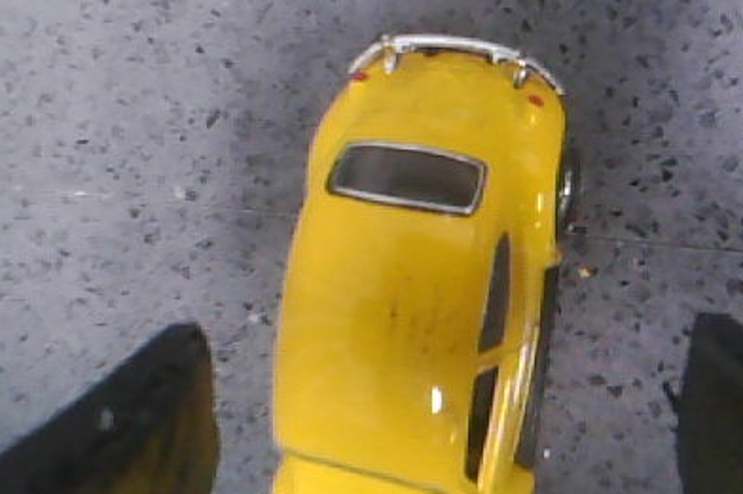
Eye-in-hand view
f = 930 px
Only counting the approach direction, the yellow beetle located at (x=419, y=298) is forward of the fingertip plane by 3 centimetres.
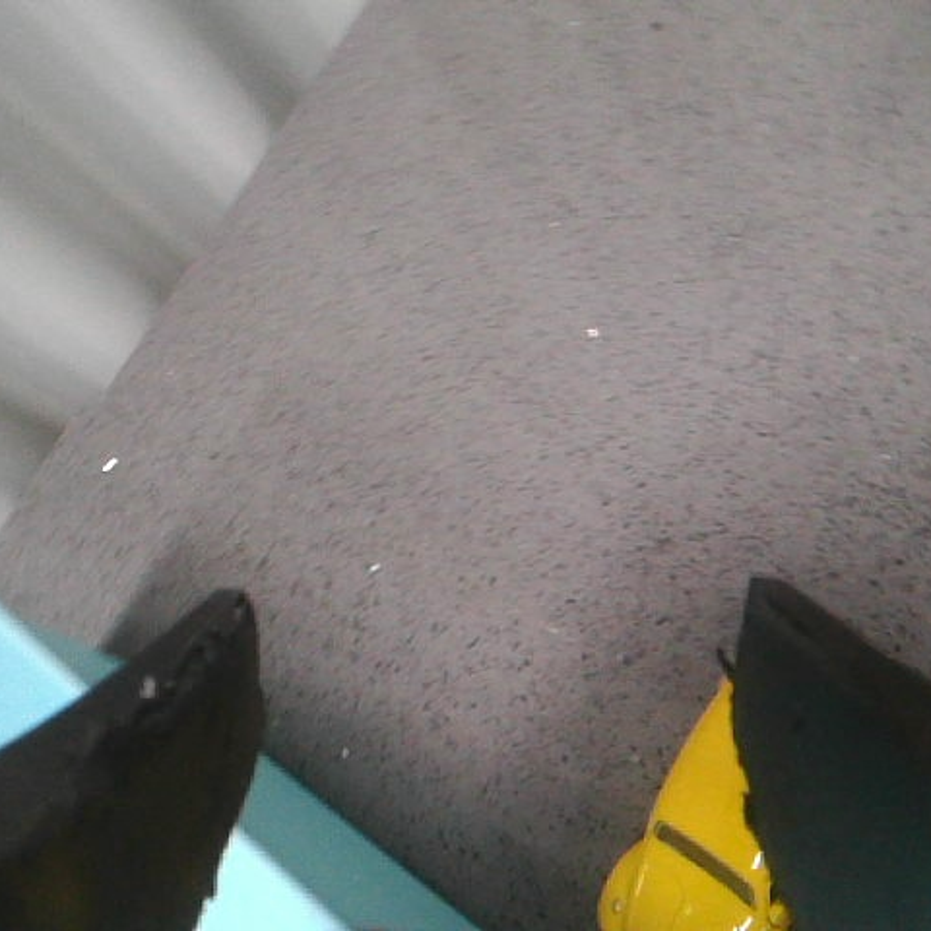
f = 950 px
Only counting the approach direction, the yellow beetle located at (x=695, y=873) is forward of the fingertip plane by 9 centimetres.
